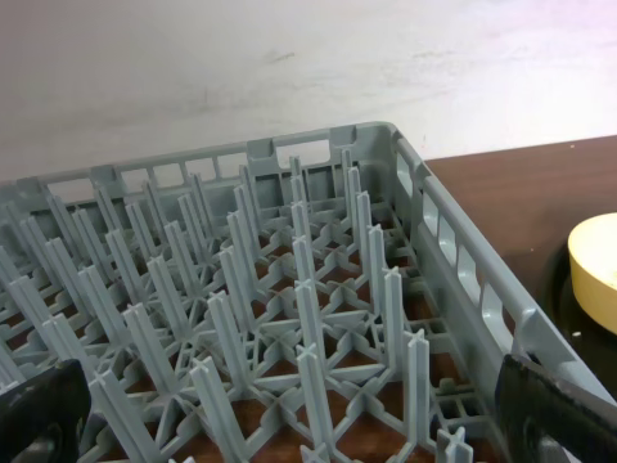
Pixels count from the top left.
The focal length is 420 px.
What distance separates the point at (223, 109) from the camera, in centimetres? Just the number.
57.5
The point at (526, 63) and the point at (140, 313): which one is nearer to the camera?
point at (140, 313)
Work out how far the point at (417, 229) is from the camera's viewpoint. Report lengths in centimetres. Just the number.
37.2
